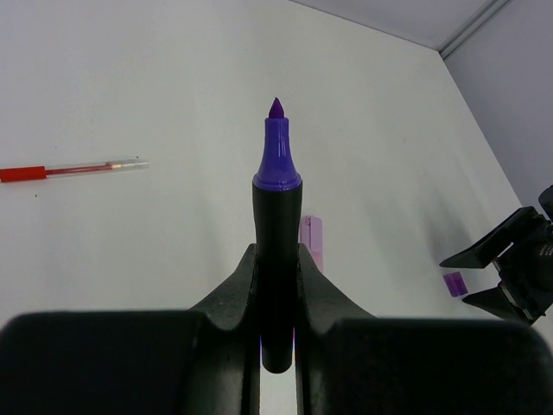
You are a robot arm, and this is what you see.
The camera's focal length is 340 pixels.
1. how far the stubby purple cap at pixel (455, 284) from the thin red pen at pixel (70, 169)
[a] 0.216 meters
[b] 1.040 meters
[c] 0.474 meters
[d] 0.099 meters
c
2. Can you see whether the dark-bodied marker at pixel (276, 217) or the stubby purple cap at pixel (455, 284) is farther from the camera?
[a] the dark-bodied marker
[b] the stubby purple cap
b
3. I need the actual distance from point (450, 278) to the dark-bodied marker at pixel (276, 217), not the on-screen one.
[a] 0.785 meters
[b] 1.428 meters
[c] 0.432 meters
[d] 2.596 meters
c
4. Pick the farther one: point (511, 303) or point (143, 203).
[a] point (143, 203)
[b] point (511, 303)
b
5. How distant is point (40, 252) from point (225, 28)?
[a] 0.172 meters
[b] 0.377 meters
b
6. What distance is point (450, 278) from the camera at?
[a] 0.462 meters
[b] 0.951 meters
a
7. So how far is point (511, 303) from point (433, 207)?
[a] 0.090 meters
[b] 0.177 meters
[c] 0.045 meters
b
8. At what distance from the camera does the thin red pen at pixel (70, 169) appear?
[a] 1.217 meters
[b] 0.592 meters
[c] 0.288 meters
c
